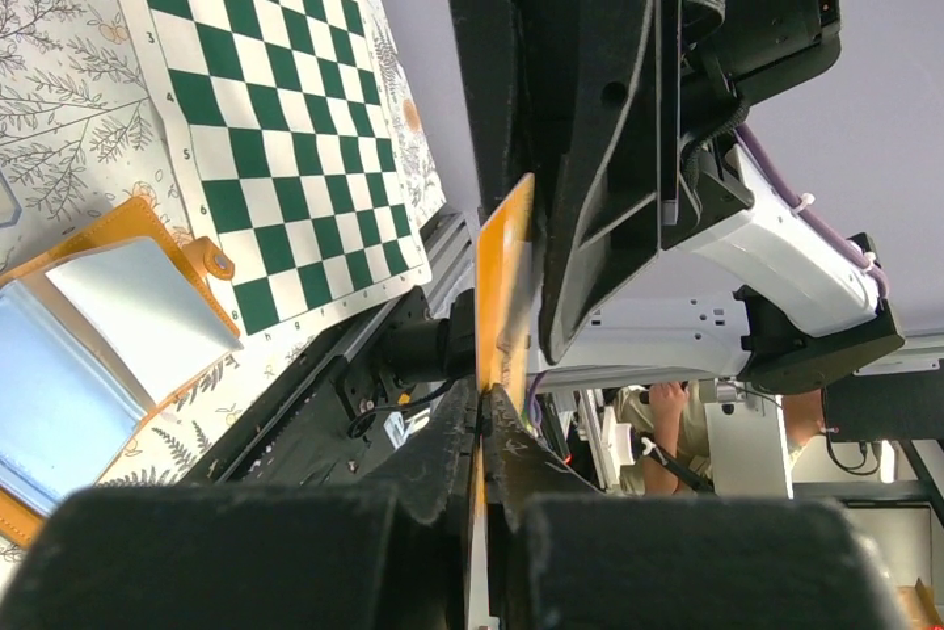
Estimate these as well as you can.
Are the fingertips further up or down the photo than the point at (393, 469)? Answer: up
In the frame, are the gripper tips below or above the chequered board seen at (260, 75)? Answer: below
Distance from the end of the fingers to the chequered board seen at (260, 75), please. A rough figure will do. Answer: 41 centimeters
